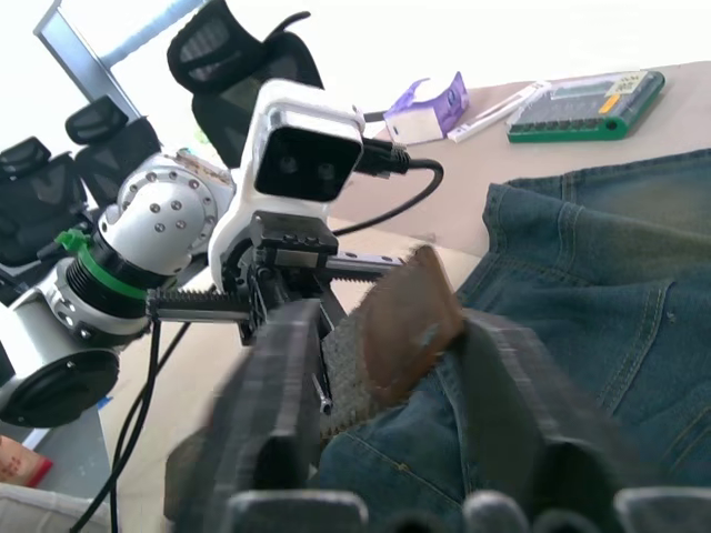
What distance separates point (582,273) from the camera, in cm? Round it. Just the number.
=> 33
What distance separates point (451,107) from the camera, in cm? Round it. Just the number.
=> 67
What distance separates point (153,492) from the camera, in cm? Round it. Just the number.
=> 36
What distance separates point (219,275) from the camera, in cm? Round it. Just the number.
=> 21
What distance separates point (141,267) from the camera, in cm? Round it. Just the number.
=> 27
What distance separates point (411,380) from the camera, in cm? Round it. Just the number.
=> 10
